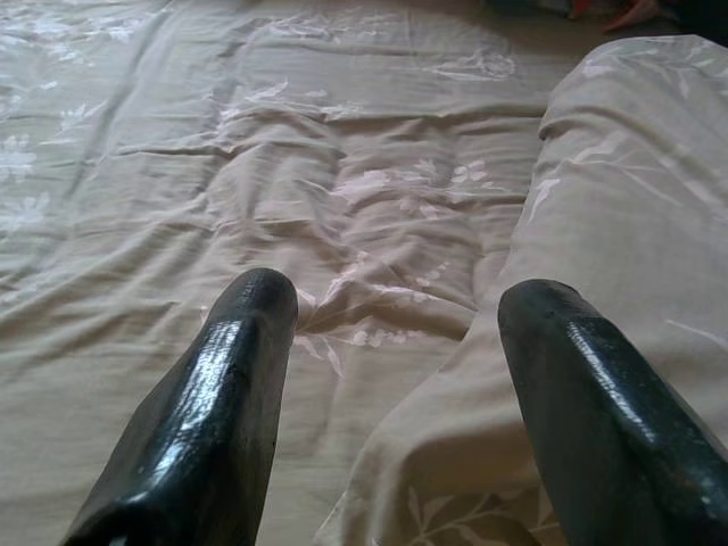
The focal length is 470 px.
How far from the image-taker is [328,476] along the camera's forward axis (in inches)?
12.90

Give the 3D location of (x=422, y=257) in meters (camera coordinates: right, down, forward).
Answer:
(0.057, -0.017, 0.470)

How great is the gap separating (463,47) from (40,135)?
0.63m

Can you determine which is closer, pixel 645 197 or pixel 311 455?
pixel 311 455

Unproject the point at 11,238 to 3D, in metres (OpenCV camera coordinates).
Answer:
(-0.351, -0.036, 0.453)

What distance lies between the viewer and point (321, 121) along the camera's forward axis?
0.61 meters

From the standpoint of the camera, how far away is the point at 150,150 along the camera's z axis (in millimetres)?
554

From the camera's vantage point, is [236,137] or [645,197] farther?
[236,137]

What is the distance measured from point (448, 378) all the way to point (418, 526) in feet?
0.31

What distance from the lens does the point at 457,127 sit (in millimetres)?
620

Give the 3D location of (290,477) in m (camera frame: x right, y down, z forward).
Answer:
(-0.054, 0.143, 0.324)

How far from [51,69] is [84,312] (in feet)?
1.52

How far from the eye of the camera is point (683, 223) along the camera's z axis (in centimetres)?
35.5

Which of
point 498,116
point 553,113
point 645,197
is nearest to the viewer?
point 645,197

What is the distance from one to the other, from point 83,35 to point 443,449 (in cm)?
82.3

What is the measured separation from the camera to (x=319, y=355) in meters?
0.39

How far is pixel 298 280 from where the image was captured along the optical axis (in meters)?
0.44

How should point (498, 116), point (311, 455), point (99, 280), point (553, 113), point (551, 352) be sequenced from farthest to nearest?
point (498, 116) > point (553, 113) > point (99, 280) > point (311, 455) > point (551, 352)

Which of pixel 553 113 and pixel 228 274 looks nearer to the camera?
pixel 228 274

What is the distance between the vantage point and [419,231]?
49.4cm

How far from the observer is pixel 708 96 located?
1.541ft

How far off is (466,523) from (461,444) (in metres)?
0.07

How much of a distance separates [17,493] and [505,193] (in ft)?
1.71
